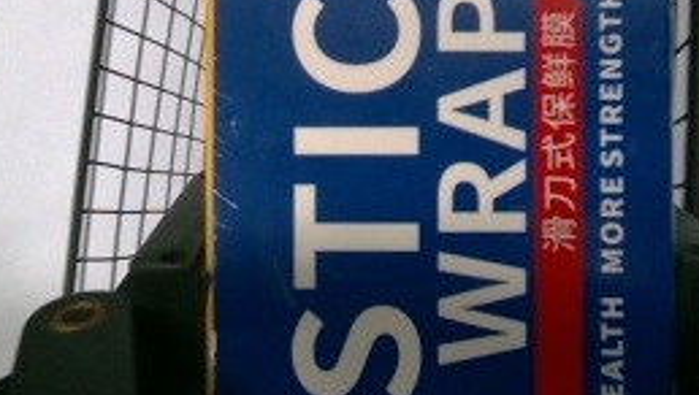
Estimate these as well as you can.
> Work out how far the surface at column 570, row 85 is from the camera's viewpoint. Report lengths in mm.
62 millimetres.
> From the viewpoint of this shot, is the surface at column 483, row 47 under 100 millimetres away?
Yep.
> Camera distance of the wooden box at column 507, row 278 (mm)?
I can't spot any wooden box.
